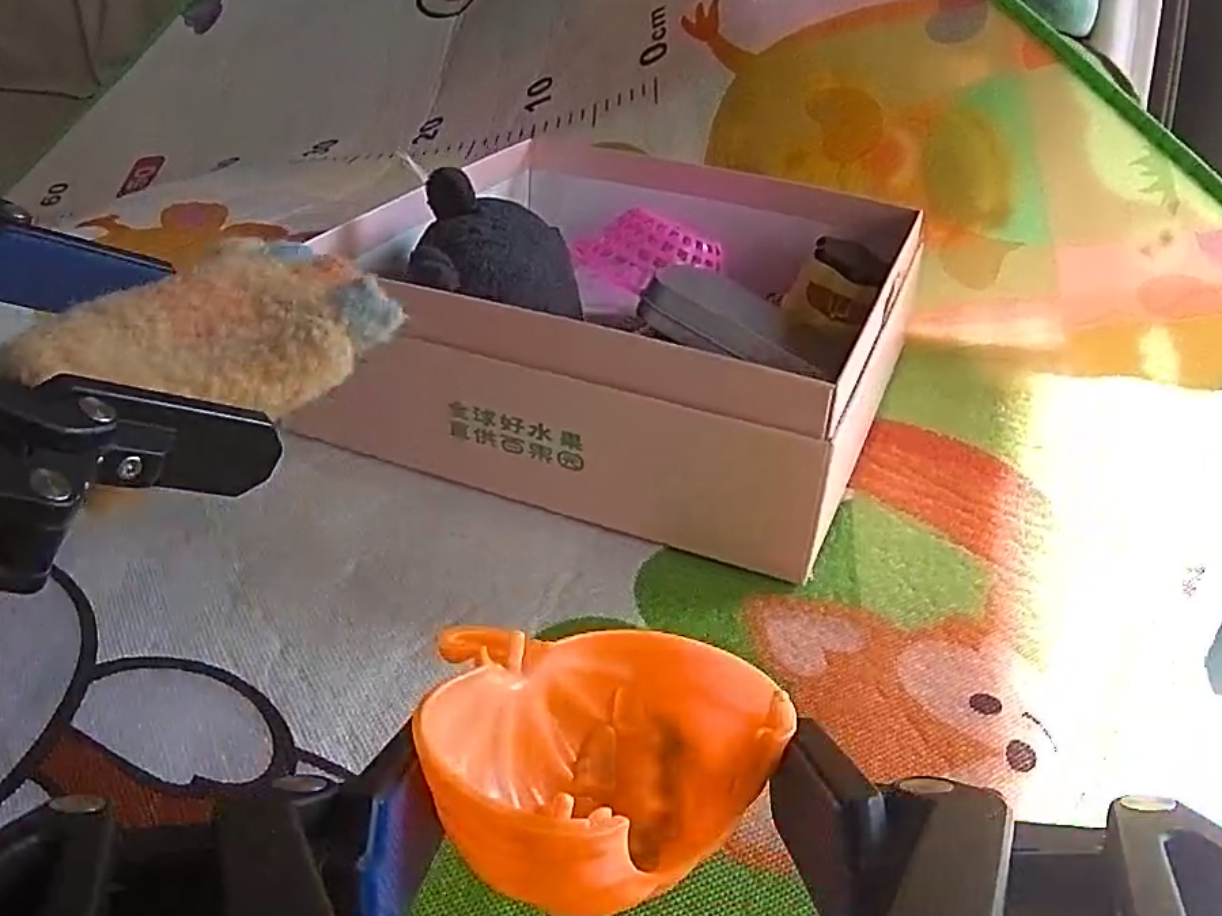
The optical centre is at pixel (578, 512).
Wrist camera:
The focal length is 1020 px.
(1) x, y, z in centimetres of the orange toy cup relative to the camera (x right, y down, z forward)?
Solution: (-0.3, 3.4, 12.5)
